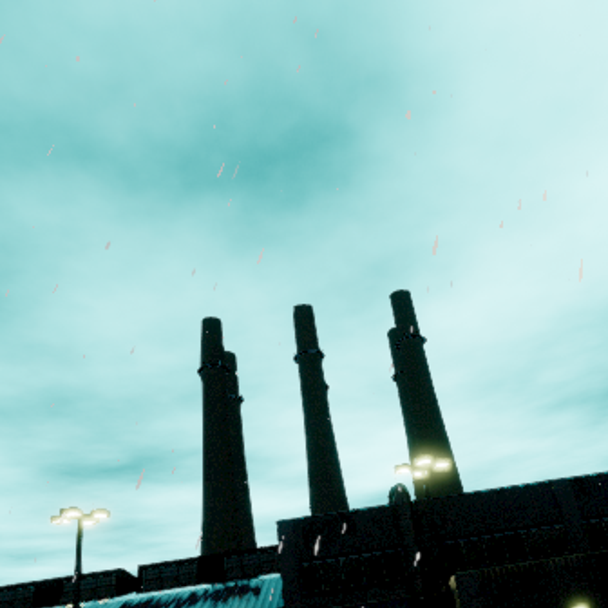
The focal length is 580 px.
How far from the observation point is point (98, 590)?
40.4 m

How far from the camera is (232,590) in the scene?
35216 mm

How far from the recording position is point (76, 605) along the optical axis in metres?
23.2

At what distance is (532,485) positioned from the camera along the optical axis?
31588 mm

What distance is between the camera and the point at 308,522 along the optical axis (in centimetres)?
3173

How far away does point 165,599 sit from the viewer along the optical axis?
35526 millimetres

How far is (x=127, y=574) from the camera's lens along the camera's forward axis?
1642 inches
